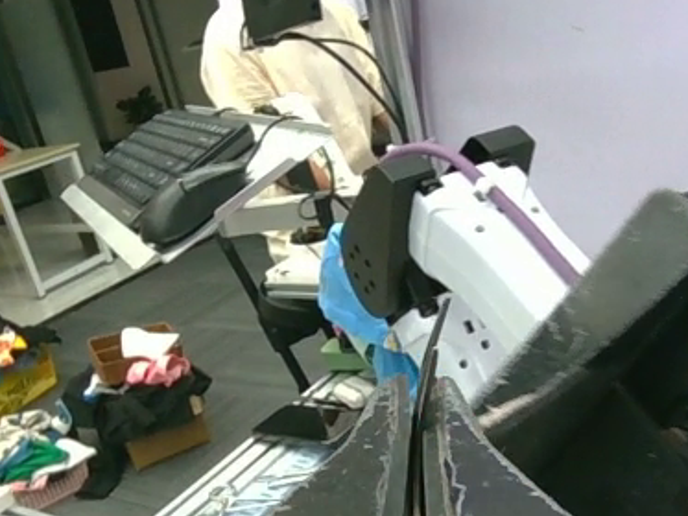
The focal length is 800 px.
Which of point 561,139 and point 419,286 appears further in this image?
point 561,139

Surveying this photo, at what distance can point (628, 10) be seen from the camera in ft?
2.04

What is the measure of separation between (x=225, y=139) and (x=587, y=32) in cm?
32.6

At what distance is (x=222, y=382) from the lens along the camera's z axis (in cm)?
283.3

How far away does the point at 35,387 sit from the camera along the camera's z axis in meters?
2.90

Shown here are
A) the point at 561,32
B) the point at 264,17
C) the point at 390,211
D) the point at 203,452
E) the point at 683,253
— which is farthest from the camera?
the point at 203,452

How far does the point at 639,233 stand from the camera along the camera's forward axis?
0.630ft

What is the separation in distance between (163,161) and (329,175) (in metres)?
0.15

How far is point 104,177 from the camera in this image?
0.82 metres

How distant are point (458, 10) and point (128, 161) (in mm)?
357

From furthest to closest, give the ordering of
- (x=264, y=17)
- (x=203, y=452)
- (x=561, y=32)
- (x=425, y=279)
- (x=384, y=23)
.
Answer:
(x=203, y=452) → (x=264, y=17) → (x=384, y=23) → (x=561, y=32) → (x=425, y=279)

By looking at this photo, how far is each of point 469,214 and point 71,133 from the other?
477.6cm

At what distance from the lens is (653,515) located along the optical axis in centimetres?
19.4

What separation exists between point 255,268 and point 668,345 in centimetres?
152.2

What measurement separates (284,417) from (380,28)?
50.5cm

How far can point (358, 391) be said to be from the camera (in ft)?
3.43

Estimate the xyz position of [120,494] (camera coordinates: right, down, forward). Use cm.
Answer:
(-62.8, 67.8, 231.3)

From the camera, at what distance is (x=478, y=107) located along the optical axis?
2.403 ft

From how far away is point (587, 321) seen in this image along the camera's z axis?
7.43 inches

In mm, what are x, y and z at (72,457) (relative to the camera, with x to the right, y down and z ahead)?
(-749, 563, 2287)

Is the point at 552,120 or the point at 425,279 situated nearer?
the point at 425,279

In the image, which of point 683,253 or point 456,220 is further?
point 456,220

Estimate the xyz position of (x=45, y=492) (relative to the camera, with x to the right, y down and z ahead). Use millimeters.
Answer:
(-819, 655, 2268)
